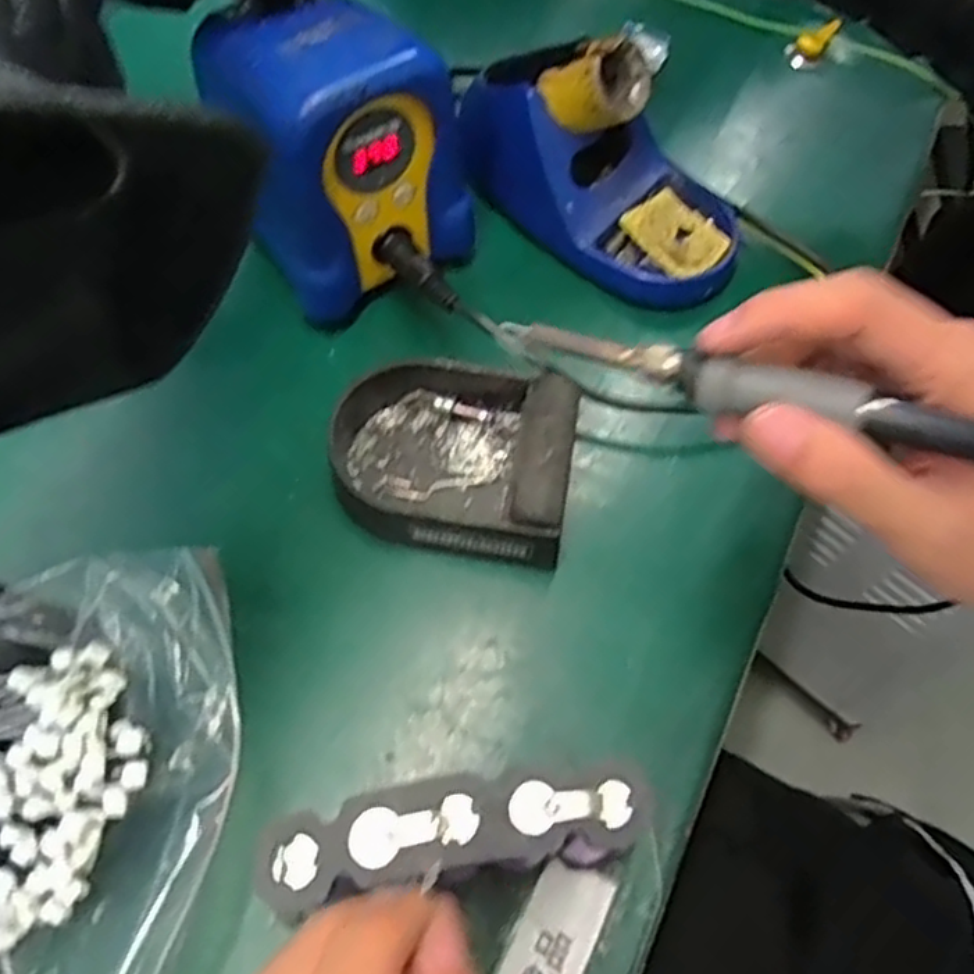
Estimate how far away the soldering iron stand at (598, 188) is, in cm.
42.0
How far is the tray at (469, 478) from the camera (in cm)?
36.8
